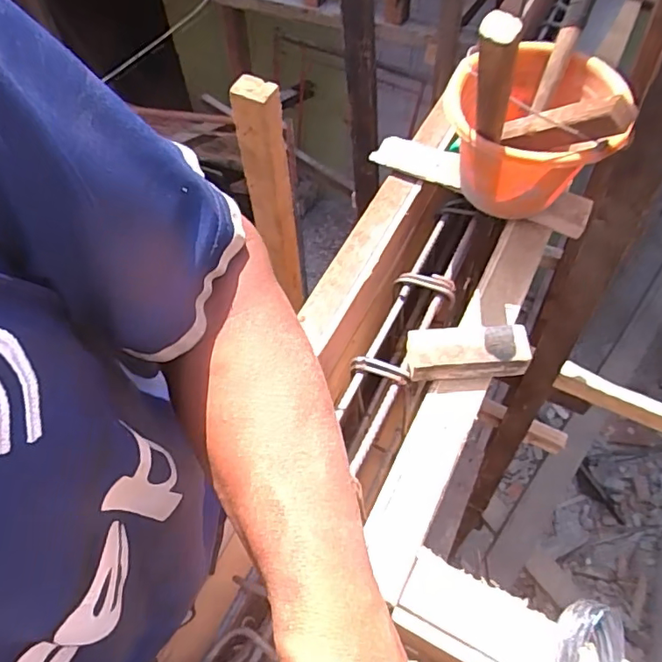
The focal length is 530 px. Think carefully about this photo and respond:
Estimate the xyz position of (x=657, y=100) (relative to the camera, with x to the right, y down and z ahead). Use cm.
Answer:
(35.0, -24.7, 57.2)

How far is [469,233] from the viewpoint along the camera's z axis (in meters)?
0.894

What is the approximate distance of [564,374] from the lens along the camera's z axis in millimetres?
1067

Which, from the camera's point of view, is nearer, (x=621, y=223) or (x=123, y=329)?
(x=123, y=329)

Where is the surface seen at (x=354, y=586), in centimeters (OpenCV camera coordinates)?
(0.9, 10.1, 21.1)

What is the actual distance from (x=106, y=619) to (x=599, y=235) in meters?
0.733

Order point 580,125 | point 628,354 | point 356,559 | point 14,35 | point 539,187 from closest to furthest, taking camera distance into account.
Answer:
1. point 14,35
2. point 356,559
3. point 580,125
4. point 539,187
5. point 628,354

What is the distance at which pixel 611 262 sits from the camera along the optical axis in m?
0.771

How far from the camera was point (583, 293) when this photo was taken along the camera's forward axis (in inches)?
33.14

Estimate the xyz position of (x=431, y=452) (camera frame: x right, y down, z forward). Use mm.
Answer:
(123, 149, 656)

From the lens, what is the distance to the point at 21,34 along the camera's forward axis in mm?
167

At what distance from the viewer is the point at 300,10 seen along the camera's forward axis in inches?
96.72

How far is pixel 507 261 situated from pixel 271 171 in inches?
17.80

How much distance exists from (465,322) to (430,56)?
1.377m

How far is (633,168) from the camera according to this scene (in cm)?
63.3

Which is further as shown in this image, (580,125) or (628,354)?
(628,354)

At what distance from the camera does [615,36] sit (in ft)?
3.543

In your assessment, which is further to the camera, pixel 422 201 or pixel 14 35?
pixel 422 201

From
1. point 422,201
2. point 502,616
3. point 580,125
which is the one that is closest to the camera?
point 502,616

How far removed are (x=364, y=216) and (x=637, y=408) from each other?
26.66 inches

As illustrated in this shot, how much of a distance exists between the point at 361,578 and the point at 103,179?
0.180m

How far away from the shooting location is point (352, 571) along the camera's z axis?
0.215 m

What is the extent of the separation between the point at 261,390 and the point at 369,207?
2.171 feet
